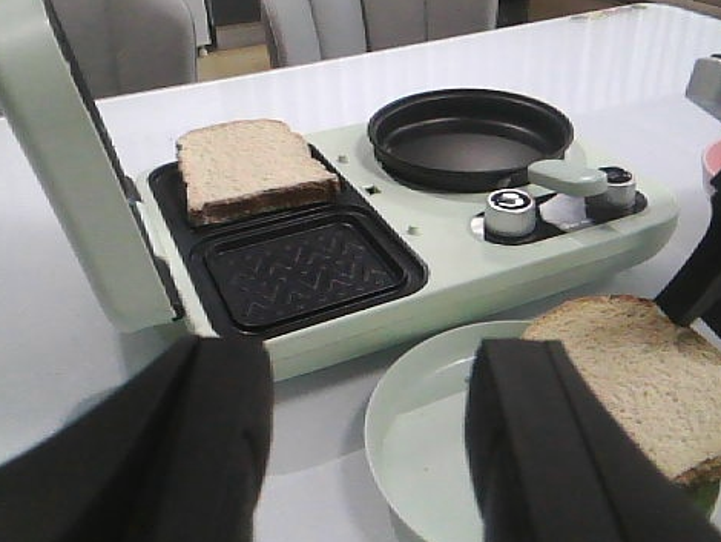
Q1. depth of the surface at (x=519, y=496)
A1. Approximately 8.4 cm

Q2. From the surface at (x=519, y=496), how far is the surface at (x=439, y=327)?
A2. Approximately 37.6 cm

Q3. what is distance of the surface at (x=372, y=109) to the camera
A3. Approximately 83.2 cm

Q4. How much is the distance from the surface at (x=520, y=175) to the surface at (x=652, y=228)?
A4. Approximately 9.9 cm

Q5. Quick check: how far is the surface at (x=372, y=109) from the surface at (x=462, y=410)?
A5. Approximately 47.5 cm

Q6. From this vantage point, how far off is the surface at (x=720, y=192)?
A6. Approximately 39.4 cm

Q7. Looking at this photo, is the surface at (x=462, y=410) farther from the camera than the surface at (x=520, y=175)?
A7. No

